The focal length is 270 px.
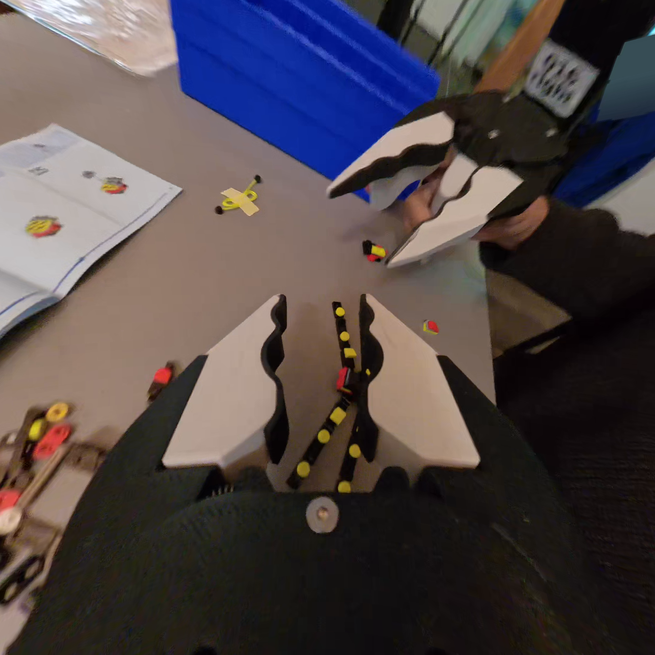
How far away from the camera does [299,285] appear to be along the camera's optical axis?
247 millimetres

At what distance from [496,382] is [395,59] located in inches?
17.70

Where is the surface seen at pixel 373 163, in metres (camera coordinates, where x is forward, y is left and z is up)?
(0.173, -0.029, 0.103)

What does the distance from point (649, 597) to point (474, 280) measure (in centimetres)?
30.6

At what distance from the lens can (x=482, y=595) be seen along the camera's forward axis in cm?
4.1

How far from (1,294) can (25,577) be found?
0.437ft

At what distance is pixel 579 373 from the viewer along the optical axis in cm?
25.4

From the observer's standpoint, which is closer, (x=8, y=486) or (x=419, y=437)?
(x=419, y=437)

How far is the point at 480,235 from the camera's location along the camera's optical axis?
24.6 cm

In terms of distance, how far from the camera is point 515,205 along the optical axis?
169mm

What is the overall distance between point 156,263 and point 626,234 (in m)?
0.427

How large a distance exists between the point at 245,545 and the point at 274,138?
37.8 centimetres

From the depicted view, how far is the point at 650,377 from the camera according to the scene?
0.683 ft

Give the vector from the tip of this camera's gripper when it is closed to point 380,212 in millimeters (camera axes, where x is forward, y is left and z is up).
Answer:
(205, -69, 135)

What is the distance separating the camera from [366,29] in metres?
0.364

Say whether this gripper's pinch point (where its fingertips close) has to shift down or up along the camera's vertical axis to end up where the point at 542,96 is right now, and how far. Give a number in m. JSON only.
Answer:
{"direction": "up", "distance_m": 0.142}

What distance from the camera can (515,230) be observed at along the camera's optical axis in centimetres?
24.4

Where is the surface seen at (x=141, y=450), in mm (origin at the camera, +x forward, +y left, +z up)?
(64, 44, -29)

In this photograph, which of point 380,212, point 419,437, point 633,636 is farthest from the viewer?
point 380,212

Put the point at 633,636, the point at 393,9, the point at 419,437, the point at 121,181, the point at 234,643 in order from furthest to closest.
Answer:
1. the point at 393,9
2. the point at 121,181
3. the point at 633,636
4. the point at 419,437
5. the point at 234,643

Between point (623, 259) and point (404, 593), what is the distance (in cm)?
37.1

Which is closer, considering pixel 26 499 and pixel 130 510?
pixel 130 510

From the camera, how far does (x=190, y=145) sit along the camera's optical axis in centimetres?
27.4

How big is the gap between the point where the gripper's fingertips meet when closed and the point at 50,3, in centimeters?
44.9

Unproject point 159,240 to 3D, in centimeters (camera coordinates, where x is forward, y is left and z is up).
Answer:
(21.2, 13.0, 6.7)

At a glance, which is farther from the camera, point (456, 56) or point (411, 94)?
point (456, 56)

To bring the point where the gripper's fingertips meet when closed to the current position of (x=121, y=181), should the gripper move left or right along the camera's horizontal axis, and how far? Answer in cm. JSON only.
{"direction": "left", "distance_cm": 16.6}
